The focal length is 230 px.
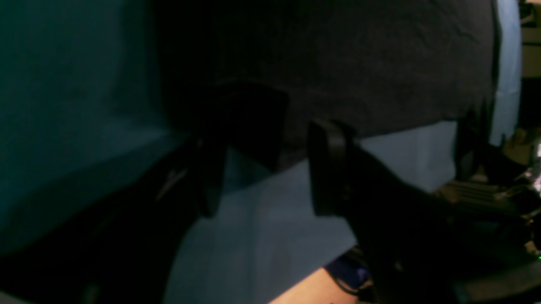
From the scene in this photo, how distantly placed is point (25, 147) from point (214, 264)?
10.0 centimetres

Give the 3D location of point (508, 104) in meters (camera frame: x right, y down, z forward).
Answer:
(0.601, -0.130, 0.581)

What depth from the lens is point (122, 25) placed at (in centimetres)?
8.8

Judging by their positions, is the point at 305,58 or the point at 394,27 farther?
the point at 394,27

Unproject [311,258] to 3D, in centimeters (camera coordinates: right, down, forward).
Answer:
(2.9, 8.2, 18.1)

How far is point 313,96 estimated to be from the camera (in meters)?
0.157

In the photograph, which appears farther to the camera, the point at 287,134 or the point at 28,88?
the point at 287,134

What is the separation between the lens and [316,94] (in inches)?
6.26

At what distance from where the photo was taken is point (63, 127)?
82mm

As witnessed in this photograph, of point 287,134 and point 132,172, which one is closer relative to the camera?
point 132,172

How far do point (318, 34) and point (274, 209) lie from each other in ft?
0.394

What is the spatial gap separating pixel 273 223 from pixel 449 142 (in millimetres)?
347

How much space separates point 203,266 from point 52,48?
118mm

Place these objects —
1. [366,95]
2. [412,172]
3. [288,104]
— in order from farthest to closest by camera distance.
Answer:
[412,172], [366,95], [288,104]

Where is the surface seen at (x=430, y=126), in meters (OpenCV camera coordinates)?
(0.203, -0.037, 0.299)

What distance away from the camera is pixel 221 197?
0.424ft

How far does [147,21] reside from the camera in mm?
93

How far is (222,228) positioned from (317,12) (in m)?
0.148

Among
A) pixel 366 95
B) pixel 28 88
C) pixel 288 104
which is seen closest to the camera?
pixel 28 88

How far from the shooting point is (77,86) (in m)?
0.083

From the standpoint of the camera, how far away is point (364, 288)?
1.296 ft

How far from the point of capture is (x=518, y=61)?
609mm

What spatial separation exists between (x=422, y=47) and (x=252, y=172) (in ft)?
0.802
